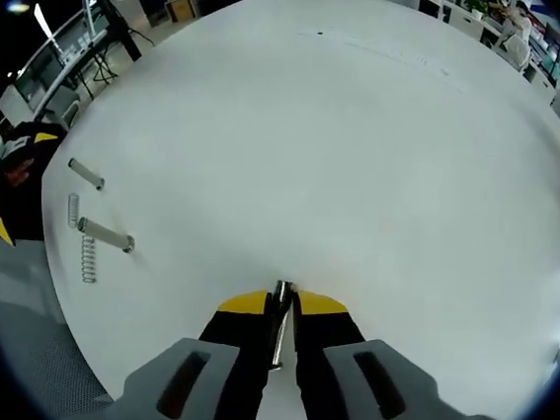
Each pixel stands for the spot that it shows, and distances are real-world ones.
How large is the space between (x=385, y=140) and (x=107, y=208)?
0.30 metres

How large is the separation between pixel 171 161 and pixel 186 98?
0.11 metres

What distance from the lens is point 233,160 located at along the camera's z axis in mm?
176

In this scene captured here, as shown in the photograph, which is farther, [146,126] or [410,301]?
[146,126]

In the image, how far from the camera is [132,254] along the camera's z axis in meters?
0.15

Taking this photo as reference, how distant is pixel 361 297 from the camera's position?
121mm

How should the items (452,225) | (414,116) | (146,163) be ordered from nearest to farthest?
(452,225) < (414,116) < (146,163)

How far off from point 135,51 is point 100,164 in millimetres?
532

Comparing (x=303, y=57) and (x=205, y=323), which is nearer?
(x=205, y=323)

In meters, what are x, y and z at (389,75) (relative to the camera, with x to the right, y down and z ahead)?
(0.144, -0.172, 0.203)

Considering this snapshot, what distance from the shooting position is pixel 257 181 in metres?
0.16

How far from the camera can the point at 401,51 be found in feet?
0.76

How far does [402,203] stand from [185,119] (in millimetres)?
239

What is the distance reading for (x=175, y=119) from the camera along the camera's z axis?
21.5cm

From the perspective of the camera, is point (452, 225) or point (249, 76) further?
point (249, 76)

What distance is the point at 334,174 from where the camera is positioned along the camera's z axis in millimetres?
158

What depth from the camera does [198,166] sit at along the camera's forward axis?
179 millimetres

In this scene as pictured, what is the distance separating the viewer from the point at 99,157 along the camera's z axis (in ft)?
0.73

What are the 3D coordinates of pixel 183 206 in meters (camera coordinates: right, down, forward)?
(-0.082, -0.003, 0.165)

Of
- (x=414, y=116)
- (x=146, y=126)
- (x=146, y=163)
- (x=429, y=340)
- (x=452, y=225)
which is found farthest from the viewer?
(x=146, y=126)

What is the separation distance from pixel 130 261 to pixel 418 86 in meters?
0.38

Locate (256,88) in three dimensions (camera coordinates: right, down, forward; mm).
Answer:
(-27, -141, 214)

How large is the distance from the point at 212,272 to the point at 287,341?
0.07 metres
